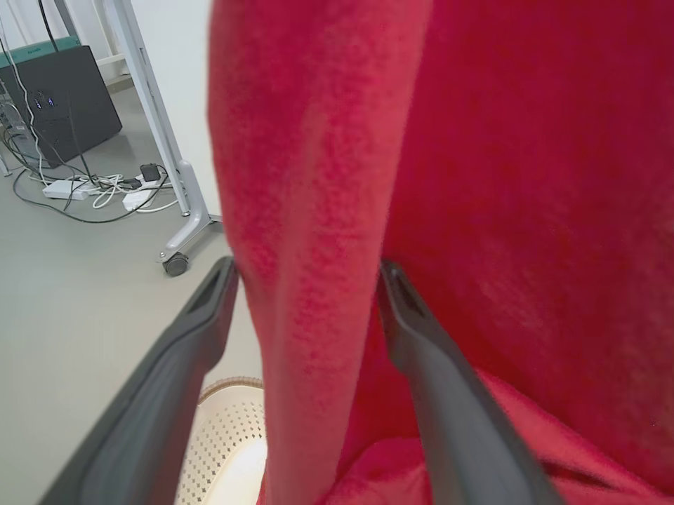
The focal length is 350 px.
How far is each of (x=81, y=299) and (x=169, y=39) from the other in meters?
0.666

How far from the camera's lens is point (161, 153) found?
1.009 meters

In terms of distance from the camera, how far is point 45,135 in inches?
55.91

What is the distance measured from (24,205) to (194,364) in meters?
1.713

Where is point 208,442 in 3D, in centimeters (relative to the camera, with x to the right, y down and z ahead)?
(-18.1, 27.0, 46.9)

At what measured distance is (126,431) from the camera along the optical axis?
0.054 m

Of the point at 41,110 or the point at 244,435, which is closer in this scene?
the point at 244,435

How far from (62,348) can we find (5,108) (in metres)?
1.285

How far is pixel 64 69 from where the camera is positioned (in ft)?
4.965

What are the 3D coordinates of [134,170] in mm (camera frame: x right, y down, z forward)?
(-925, -378, 1484)

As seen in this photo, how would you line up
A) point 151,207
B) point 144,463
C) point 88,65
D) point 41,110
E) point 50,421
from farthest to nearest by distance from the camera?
point 88,65 → point 41,110 → point 151,207 → point 50,421 → point 144,463

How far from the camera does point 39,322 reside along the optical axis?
76.8cm

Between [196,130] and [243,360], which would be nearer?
[243,360]

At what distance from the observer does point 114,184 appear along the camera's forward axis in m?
1.271

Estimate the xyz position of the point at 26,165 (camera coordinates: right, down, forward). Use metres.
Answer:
(-1.483, -0.415, 1.480)

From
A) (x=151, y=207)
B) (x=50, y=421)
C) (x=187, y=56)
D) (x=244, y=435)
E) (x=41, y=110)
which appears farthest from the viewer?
(x=41, y=110)

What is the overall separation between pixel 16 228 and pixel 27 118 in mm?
571

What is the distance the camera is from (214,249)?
3.143ft

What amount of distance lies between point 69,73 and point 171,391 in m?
2.170

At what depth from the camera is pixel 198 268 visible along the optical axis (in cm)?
89.8

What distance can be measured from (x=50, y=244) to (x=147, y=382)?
1315 mm

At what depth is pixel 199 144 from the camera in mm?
815
